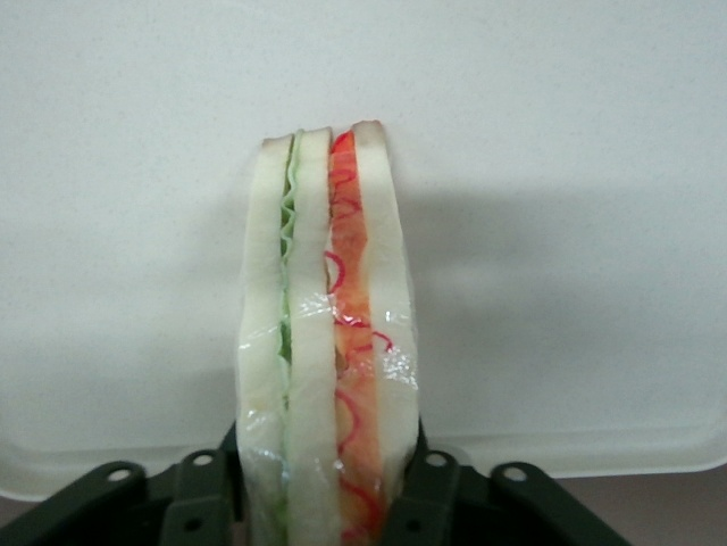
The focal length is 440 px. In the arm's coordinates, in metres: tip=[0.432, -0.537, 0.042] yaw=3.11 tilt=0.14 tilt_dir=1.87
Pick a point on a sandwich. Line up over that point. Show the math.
Sandwich: at (328, 342)
Where the gripper would land: (335, 368)
Error right in the picture ≈ 0.001 m
Error up in the picture ≈ 0.046 m
Picture right, in the arm's axes = (cos(yaw), sin(yaw)) = (cos(3.11), sin(3.11)) = (-1.000, 0.032)
Picture up, in the arm's axes = (-sin(yaw), cos(yaw)) = (-0.032, -1.000)
Move = error right × picture right + error up × picture up = 0.001 × (-1.000, 0.032) + 0.046 × (-0.032, -1.000) = (-0.002, -0.046) m
New position = tip + move = (0.432, -0.537) + (-0.002, -0.046) = (0.430, -0.583) m
Distance to move = √((-0.002)² + (-0.046)²) = 0.046 m
Lined up already (within 0.02 m)? 0.046 ≥ 0.02, so no
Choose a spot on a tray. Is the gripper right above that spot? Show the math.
Tray: at (568, 172)
Where the gripper would land: (335, 368)
Error right in the picture ≈ 0.096 m
Error up in the picture ≈ 0.086 m
Picture right, in the arm's axes = (cos(yaw), sin(yaw)) = (cos(3.11), sin(3.11)) = (-1.000, 0.032)
Picture up, in the arm's axes = (-sin(yaw), cos(yaw)) = (-0.032, -1.000)
Move = error right × picture right + error up × picture up = 0.096 × (-1.000, 0.032) + 0.086 × (-0.032, -1.000) = (-0.099, -0.083) m
New position = tip + move = (0.432, -0.537) + (-0.099, -0.083) = (0.333, -0.620) m
Distance to move = √((-0.099)² + (-0.083)²) = 0.129 m
Lined up (within 0.02 m)? 0.129 ≥ 0.02, so no
